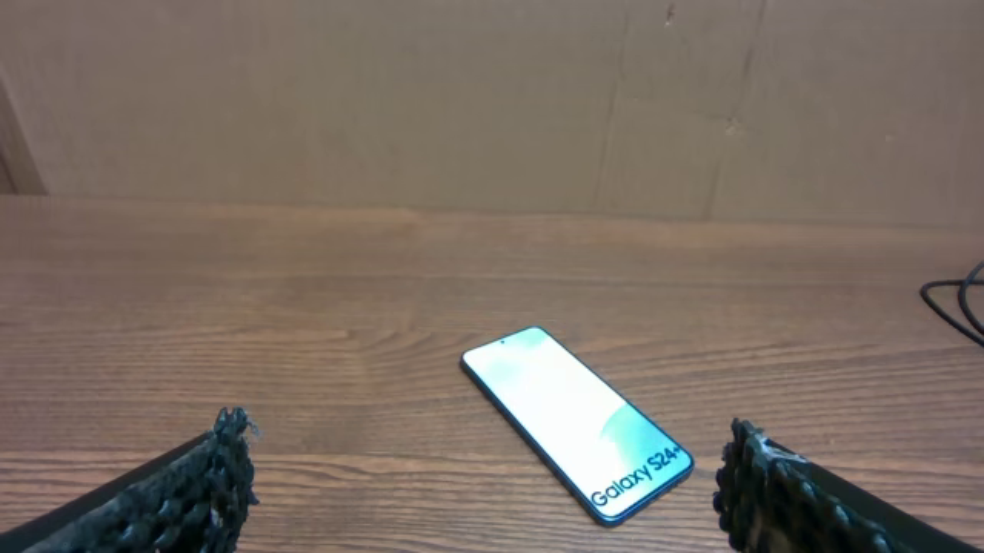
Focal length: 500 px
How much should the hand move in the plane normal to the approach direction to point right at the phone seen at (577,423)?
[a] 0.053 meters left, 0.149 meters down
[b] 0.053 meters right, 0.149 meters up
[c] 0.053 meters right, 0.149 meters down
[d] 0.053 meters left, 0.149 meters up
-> [c] 0.053 meters right, 0.149 meters down
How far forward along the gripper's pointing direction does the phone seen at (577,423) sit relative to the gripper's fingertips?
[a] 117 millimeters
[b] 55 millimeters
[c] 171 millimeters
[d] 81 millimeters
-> [c] 171 millimeters
